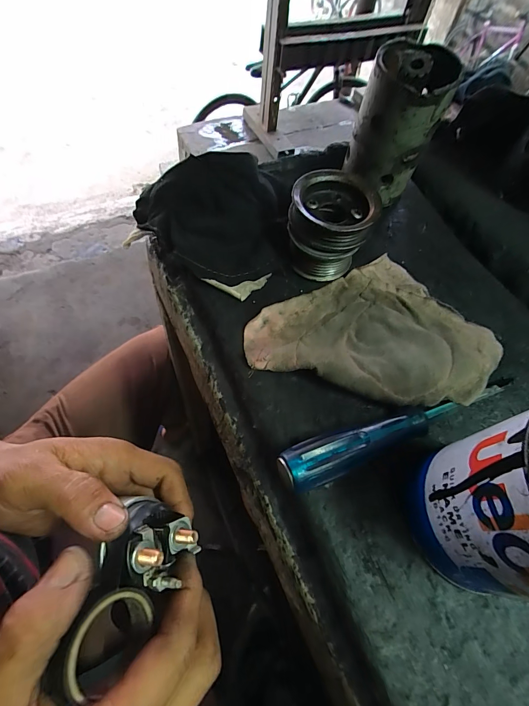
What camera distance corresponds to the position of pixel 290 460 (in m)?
0.20

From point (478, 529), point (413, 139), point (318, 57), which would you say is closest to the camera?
point (478, 529)

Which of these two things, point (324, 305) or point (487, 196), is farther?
point (487, 196)

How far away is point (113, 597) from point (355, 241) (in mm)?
280

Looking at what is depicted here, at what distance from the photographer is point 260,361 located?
24.5 cm

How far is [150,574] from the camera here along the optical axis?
0.594 feet

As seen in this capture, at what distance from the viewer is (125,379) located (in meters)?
0.52

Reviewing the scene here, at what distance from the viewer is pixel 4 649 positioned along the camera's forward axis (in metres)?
0.12

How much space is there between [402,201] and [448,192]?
0.07 meters

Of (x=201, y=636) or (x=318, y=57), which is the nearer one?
(x=201, y=636)

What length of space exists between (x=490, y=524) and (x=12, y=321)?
4.975 ft

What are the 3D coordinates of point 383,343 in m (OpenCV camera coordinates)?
(0.090, -0.007, 0.253)

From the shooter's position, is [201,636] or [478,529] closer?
[478,529]

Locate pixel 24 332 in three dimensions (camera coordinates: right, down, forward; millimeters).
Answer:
(-887, -75, 1202)

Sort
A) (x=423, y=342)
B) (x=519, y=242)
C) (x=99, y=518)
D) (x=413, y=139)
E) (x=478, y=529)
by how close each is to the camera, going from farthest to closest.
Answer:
(x=519, y=242), (x=413, y=139), (x=423, y=342), (x=99, y=518), (x=478, y=529)

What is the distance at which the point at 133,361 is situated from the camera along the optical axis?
0.54 metres

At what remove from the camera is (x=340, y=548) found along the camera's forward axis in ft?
0.63

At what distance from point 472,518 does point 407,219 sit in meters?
0.28

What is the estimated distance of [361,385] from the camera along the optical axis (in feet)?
0.76

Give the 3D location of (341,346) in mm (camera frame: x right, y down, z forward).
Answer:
(59, -5, 256)

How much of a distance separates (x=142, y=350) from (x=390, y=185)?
0.43 metres

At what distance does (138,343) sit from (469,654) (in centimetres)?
53.7

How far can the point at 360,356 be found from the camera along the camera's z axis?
248 millimetres
